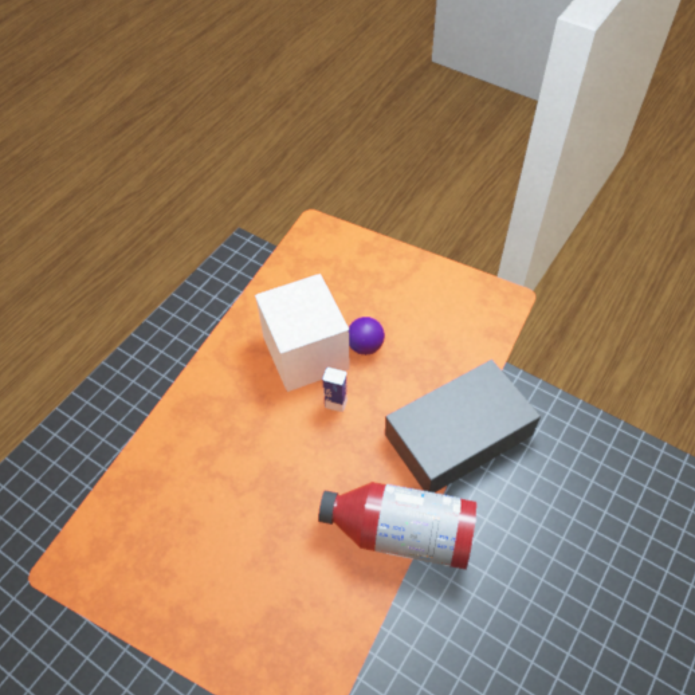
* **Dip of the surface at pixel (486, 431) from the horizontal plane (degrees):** 0
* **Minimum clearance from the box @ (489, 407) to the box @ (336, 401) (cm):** 5.1
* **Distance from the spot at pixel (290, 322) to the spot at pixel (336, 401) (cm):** 9.5
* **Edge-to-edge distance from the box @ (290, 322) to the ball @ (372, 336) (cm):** 0.7
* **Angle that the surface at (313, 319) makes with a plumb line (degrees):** 90
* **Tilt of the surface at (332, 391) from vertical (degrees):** 0
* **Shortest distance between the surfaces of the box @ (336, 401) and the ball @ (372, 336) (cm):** 5.3
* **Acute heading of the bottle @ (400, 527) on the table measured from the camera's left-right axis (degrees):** 12
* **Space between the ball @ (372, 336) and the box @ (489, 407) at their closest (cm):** 8.4
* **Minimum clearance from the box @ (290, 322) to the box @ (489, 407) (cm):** 8.8
